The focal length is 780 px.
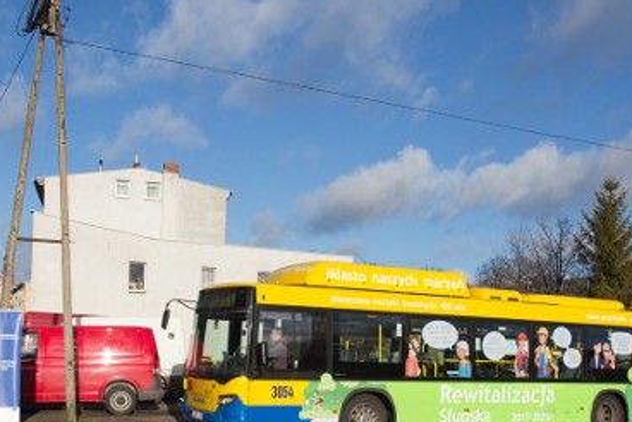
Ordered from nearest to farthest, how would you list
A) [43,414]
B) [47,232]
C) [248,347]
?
[248,347] → [43,414] → [47,232]

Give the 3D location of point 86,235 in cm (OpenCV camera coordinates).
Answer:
(-979, 118, 3425)

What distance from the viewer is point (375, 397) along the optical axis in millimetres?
13878

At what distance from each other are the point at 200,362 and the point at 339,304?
2816 mm

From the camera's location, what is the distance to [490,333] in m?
14.9

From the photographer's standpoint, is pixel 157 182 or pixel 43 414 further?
pixel 157 182

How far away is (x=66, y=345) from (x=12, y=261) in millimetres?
2610

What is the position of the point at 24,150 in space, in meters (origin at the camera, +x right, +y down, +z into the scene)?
(-6.41, -1.27, 17.96)

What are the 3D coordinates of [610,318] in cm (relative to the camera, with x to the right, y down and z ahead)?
(637, 232, 1642)

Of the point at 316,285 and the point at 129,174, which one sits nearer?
the point at 316,285

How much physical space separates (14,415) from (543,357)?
10.7m

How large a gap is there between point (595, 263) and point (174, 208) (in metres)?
23.4

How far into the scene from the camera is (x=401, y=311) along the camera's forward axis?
1427 centimetres

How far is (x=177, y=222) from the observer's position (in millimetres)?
44920

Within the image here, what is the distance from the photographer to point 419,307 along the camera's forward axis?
568 inches

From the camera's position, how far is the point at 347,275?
1428cm

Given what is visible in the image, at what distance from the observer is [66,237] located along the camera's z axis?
17.0 meters

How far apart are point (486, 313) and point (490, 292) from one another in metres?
0.60

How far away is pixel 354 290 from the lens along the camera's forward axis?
14.1 meters

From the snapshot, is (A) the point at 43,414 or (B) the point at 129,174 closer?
(A) the point at 43,414

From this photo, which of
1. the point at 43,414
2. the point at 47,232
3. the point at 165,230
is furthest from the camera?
the point at 165,230

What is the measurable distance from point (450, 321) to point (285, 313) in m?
3.33

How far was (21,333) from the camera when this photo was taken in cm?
1576
